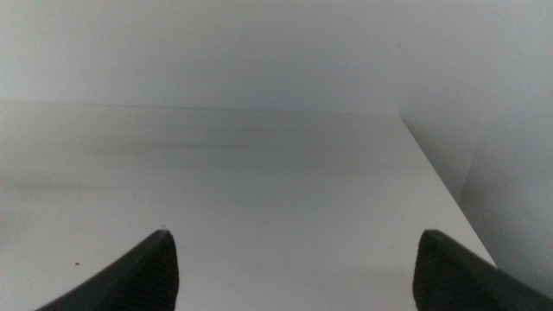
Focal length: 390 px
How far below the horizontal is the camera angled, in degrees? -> 28 degrees
